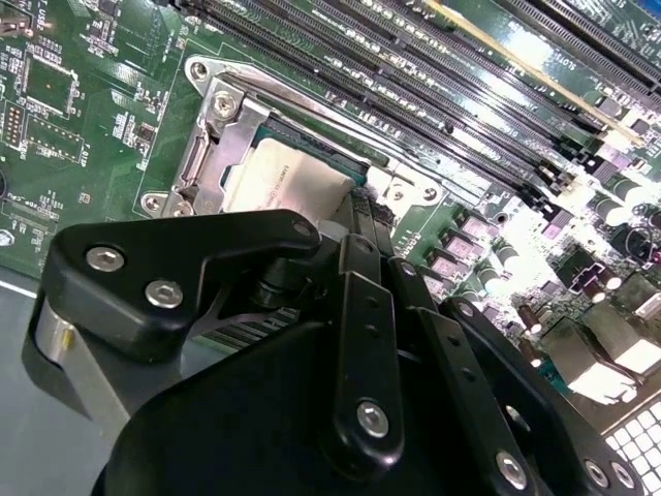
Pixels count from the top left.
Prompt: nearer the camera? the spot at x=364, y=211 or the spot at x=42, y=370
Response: spot at x=42, y=370

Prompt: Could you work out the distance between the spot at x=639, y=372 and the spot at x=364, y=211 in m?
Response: 0.134

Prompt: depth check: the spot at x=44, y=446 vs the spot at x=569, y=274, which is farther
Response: spot at x=44, y=446

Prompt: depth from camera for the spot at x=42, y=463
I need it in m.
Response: 0.216

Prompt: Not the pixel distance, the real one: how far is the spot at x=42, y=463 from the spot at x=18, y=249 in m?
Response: 0.123

